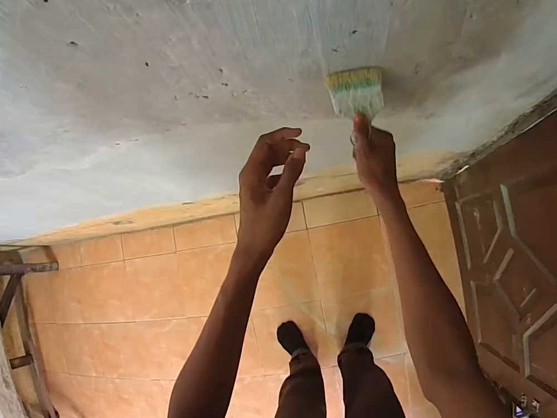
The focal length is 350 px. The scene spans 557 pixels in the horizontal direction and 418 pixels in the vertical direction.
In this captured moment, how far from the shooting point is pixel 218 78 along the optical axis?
384 mm

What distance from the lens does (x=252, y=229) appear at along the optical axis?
0.37m

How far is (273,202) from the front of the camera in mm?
370

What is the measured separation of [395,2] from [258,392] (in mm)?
1514

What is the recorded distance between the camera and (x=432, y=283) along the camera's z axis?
396mm

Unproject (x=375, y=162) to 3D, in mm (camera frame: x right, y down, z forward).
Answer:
(133, -64, 458)

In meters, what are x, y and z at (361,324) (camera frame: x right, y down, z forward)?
(0.335, 0.480, 1.341)

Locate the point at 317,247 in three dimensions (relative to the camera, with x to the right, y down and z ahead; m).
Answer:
(0.163, 0.159, 1.422)

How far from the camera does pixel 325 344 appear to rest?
133.5 cm

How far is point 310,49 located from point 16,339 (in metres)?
2.08

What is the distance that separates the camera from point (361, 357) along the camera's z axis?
120.7cm

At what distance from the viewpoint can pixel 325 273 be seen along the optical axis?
4.592 ft

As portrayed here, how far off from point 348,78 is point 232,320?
0.33 meters

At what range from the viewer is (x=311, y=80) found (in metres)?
0.42

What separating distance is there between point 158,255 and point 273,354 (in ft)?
2.22

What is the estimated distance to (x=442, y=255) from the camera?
4.205 feet
